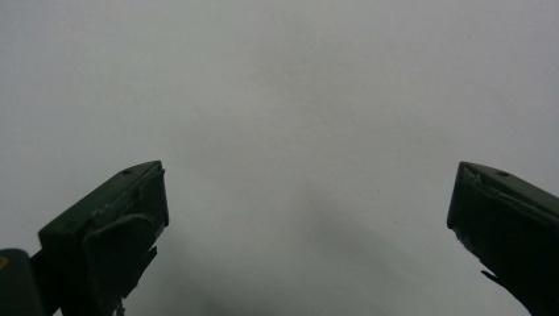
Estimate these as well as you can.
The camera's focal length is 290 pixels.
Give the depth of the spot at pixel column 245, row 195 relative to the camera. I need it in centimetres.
15.8 cm
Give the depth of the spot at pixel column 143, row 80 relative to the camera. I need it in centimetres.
18.0 cm
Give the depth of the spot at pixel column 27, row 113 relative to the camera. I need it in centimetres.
17.5 cm
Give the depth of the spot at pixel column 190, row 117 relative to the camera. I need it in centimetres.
17.2 cm
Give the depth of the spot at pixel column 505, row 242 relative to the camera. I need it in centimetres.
6.8 cm
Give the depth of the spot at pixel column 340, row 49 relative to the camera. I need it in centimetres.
18.3 cm
